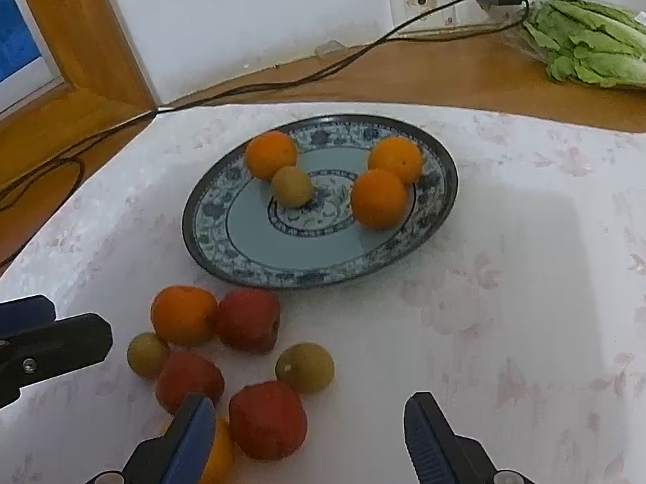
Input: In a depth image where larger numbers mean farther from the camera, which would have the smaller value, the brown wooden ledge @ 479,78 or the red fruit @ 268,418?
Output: the red fruit
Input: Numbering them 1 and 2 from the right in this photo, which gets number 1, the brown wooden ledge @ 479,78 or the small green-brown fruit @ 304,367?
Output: the brown wooden ledge
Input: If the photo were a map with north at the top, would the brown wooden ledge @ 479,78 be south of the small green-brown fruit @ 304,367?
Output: no
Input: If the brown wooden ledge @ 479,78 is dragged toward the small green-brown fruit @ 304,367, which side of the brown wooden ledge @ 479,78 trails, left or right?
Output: right
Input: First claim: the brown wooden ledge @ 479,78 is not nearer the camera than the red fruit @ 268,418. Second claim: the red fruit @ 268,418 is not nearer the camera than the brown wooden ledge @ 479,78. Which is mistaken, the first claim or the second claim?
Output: the second claim
